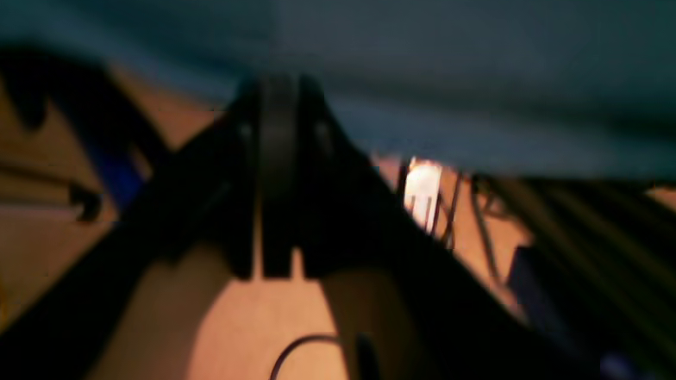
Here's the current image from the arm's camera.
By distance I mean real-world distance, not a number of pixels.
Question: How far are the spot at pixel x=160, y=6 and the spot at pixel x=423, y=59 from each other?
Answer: Approximately 8.8 centimetres

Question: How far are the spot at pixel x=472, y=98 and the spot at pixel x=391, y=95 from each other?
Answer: Approximately 2.7 centimetres

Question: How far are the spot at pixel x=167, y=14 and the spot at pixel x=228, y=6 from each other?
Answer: Approximately 2.1 centimetres

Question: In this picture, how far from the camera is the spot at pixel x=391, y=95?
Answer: Approximately 15.9 centimetres

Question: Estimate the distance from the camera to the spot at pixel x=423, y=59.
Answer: Approximately 15.3 centimetres

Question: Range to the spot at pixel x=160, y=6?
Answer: Approximately 14.6 centimetres

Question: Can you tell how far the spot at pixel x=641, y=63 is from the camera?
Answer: Approximately 15.1 centimetres

